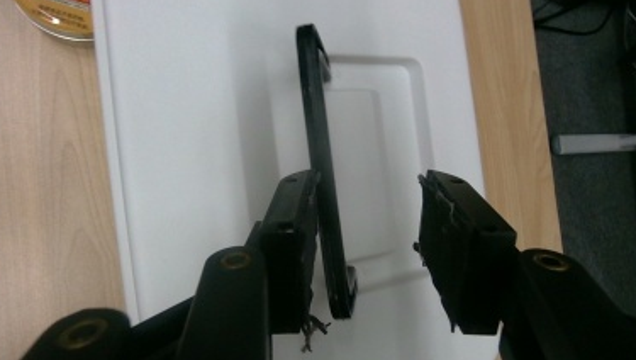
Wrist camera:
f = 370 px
- How much distance separates the camera from the spot at pixel (558, 140)?
- 1.237 m
- When you look at this photo, can you tell me which of the two, the flat lid located at (185, 151) or the spot at pixel (455, 208), is positioned farther away from the camera that took it?
- The flat lid located at (185, 151)
- What's the depth to the spot at pixel (63, 223)?
- 0.254 m
- Which is further into the scene, the spot at pixel (635, 275) or the spot at pixel (111, 107)?
- The spot at pixel (635, 275)
- How far are the spot at pixel (197, 138) and the flat lid located at (185, 151) from each other?
- 0.007 m
